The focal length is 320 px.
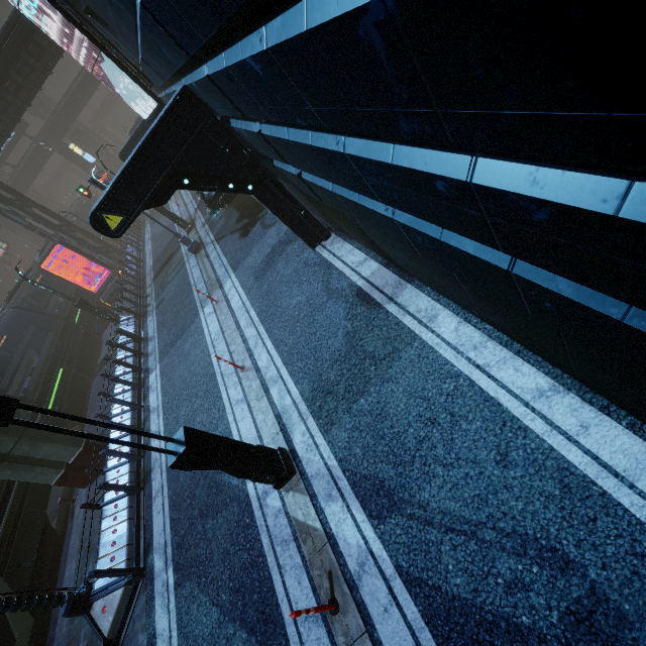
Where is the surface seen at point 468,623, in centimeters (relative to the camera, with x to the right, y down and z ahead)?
(178, 367, 395)

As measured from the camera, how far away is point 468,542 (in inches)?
169

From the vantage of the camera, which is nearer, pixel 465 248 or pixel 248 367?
pixel 465 248

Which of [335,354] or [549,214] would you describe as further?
[335,354]

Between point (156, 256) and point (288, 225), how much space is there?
16.9 metres

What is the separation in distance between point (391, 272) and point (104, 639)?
35.3 feet

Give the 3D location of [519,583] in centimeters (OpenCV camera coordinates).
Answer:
(232, 309, 382)

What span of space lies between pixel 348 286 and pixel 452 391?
3.81m

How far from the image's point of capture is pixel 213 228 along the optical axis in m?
17.2

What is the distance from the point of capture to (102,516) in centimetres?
935

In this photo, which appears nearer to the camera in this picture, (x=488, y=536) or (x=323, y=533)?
(x=488, y=536)

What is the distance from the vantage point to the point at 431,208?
2.51 m

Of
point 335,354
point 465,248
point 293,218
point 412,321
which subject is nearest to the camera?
point 465,248

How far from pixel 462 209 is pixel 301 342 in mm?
6508

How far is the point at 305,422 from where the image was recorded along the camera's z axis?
705cm

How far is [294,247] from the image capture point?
10805mm

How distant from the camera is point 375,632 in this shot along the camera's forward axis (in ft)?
14.9

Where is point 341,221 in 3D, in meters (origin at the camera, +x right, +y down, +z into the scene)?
(0.45, -2.46, 7.82)

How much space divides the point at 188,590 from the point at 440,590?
225 inches

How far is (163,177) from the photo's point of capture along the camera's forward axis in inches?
282

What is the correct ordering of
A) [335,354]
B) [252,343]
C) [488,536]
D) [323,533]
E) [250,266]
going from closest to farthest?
[488,536]
[323,533]
[335,354]
[252,343]
[250,266]

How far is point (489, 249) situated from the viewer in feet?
8.29

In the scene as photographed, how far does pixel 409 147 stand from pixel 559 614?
497 cm
